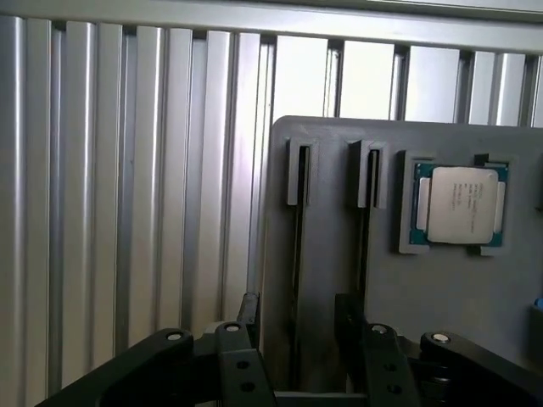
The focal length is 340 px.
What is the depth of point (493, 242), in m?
0.187
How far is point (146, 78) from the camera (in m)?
0.193
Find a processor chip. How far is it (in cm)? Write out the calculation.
Position in the image: (462, 191)
Opposite edges: (460, 243), (465, 167)
Span in pixels = √((465 − 460)² + (243 − 167)²) = 76 px
Real span ≈ 4.2 cm
Depth = focal length × real span / span in pixels = 340 × 4.2 / 76 = 18.8 cm
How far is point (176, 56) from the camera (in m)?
0.193
